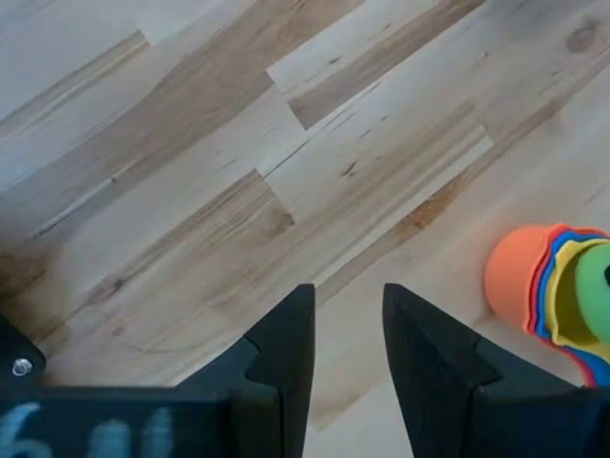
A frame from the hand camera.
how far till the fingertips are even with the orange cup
16.3 centimeters
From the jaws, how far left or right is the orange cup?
12.6 centimeters to the right
